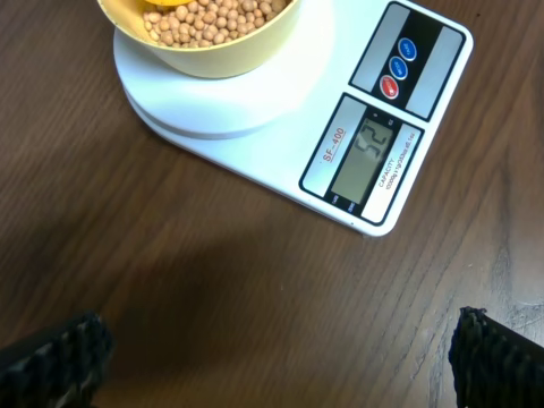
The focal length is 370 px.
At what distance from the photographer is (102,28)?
11.34 inches

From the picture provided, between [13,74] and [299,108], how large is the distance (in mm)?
230

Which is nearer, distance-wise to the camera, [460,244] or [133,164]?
[460,244]

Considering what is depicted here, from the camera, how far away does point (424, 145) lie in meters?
0.221

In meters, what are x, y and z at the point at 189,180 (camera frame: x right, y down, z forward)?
(-0.055, -0.016, 0.250)

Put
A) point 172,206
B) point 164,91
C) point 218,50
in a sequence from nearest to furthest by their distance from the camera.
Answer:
point 218,50 → point 164,91 → point 172,206

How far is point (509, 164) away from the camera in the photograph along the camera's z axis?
0.226 metres

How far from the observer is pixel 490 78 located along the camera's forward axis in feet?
0.787

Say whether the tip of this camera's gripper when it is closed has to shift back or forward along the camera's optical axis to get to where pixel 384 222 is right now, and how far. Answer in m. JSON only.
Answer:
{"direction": "forward", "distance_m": 0.118}

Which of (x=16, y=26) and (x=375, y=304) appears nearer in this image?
(x=375, y=304)

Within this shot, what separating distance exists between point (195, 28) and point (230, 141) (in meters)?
0.067

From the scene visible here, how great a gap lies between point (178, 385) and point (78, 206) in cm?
13.6

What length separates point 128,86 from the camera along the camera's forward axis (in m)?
0.228

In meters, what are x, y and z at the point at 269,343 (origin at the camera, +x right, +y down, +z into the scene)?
(-0.002, 0.084, 0.220)

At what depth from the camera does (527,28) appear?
0.802ft

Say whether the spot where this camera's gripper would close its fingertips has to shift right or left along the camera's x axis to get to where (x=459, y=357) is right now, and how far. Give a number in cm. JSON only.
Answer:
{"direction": "right", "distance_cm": 4.8}

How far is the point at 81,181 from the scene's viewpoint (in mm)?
260

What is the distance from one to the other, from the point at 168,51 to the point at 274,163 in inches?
3.30

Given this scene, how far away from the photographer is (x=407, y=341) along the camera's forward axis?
21.1cm

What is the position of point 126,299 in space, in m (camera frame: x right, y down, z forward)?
(-0.093, 0.061, 0.237)

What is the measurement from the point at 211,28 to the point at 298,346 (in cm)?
19.1

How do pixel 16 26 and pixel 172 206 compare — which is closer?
pixel 172 206

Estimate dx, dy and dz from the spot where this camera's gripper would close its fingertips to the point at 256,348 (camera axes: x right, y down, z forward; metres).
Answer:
(-0.011, 0.053, 0.125)

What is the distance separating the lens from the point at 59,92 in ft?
0.918

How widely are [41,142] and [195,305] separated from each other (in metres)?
0.167

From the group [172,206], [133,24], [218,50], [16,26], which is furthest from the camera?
[16,26]

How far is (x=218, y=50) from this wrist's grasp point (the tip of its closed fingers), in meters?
0.137
